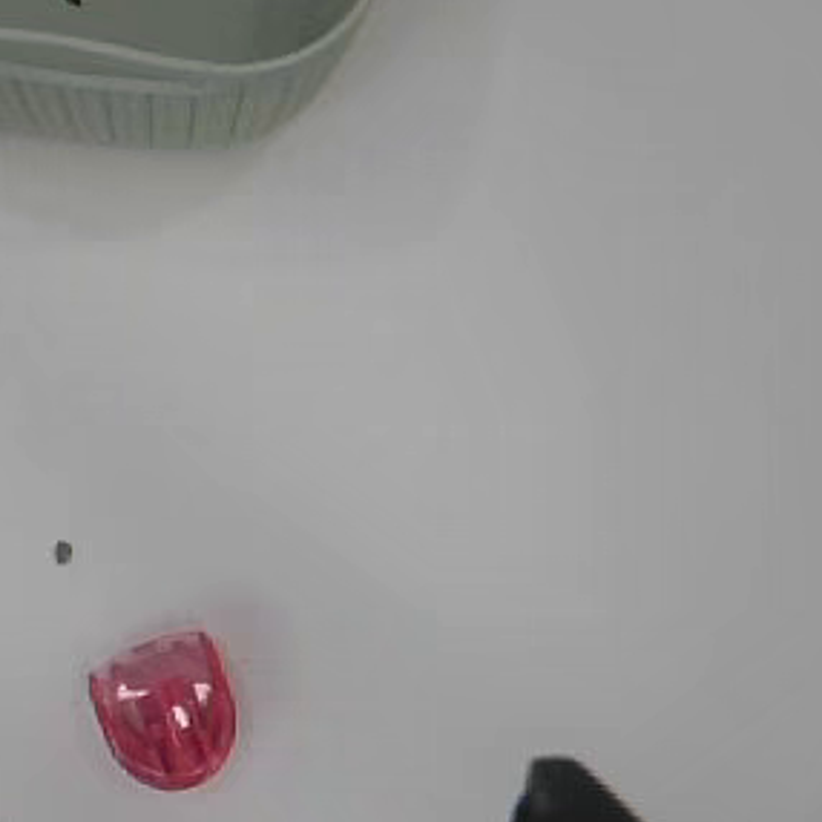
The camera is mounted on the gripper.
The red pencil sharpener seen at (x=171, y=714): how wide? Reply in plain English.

Maybe 37 mm.

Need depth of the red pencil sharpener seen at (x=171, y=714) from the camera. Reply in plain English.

Roughly 380 mm from the viewpoint.

